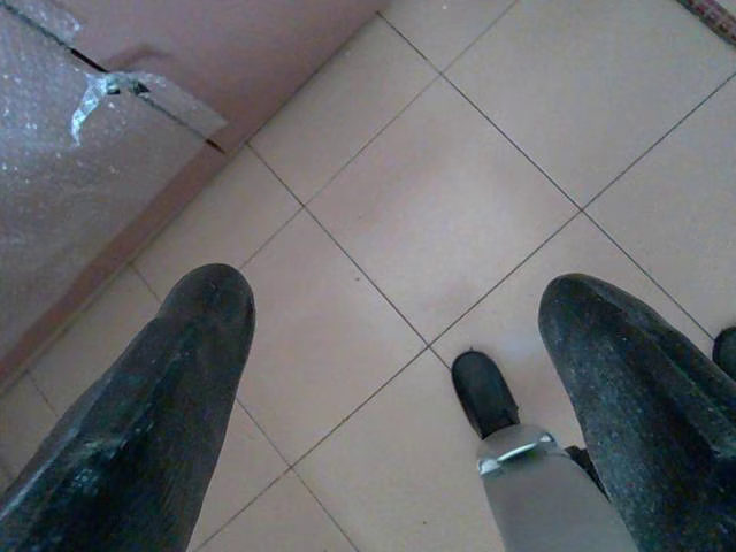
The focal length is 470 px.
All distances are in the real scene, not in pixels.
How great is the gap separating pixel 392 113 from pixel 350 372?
1.336 ft

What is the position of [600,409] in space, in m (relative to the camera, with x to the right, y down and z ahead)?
(0.039, 0.023, 0.078)

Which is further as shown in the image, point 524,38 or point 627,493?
point 524,38

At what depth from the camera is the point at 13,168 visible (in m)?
0.45

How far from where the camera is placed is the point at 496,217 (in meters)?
0.69

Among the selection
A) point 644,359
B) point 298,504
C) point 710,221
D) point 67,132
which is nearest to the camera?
point 644,359

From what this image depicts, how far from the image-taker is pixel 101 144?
0.51 metres

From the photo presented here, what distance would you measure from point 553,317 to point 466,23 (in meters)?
0.73

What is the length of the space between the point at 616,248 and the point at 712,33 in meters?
0.33

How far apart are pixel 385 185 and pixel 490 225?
172 millimetres

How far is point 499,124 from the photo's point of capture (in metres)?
0.69

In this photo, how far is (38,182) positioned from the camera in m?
0.48

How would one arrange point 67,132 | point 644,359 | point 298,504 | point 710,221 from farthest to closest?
1. point 298,504
2. point 710,221
3. point 67,132
4. point 644,359

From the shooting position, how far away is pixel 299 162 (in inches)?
29.63

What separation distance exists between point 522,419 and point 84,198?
646mm

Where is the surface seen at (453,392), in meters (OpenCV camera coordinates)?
(0.119, 0.171, 0.667)

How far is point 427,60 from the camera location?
0.72m

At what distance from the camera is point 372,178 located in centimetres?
72.7

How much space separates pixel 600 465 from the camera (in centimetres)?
8.1

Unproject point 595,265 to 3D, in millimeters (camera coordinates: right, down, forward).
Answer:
(319, -13, 658)

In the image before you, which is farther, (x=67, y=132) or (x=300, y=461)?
(x=300, y=461)

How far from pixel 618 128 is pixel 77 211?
2.388 ft

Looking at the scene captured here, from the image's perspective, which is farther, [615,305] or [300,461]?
[300,461]
